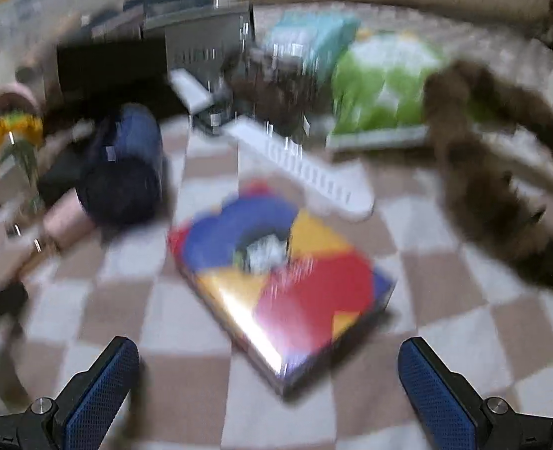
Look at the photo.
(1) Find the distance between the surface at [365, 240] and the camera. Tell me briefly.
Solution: Depth: 6.0 inches.
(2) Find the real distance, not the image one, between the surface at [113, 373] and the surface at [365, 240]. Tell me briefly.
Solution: Just about 5.1 inches.
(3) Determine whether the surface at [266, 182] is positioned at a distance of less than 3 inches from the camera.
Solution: No.
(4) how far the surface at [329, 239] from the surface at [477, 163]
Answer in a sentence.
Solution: I get 3.4 inches.
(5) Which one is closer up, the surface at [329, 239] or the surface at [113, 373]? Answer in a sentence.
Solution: The closer one is the surface at [113, 373].
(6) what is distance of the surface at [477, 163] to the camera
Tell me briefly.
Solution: Roughly 5.1 inches from the viewpoint.
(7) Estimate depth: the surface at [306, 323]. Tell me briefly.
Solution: 4.1 inches.
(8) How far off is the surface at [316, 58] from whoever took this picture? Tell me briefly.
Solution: Roughly 8.8 inches from the viewpoint.
